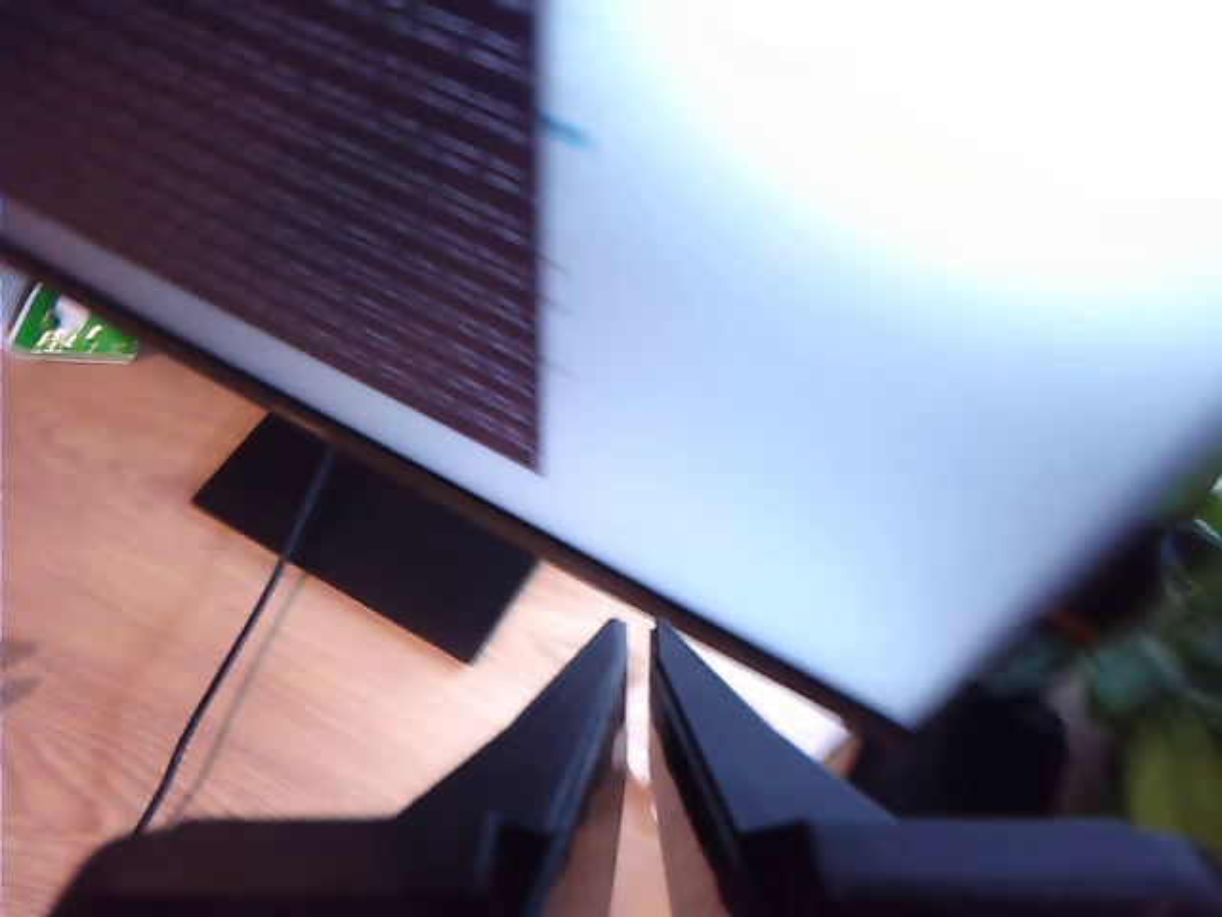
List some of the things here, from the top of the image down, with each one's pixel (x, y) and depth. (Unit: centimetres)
1. green packet: [50, 323], 52.1 cm
2. computer monitor: [835, 339], 19.0 cm
3. thin black cable: [214, 749], 41.7 cm

